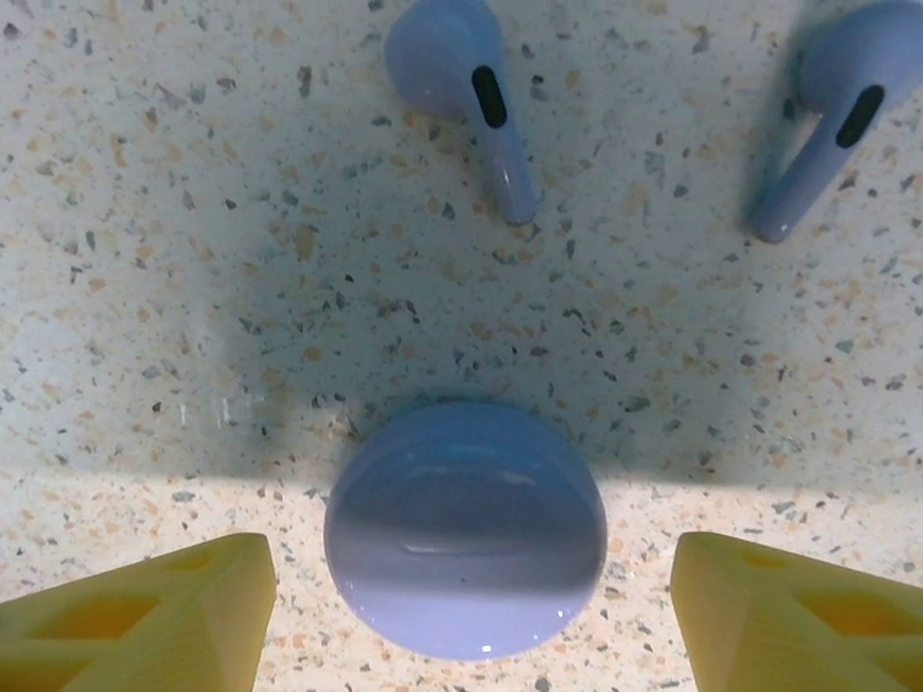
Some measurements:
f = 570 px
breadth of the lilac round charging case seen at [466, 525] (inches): 1.9
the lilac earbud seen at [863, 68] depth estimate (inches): 2.9
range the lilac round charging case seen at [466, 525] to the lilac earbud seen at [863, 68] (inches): 3.4
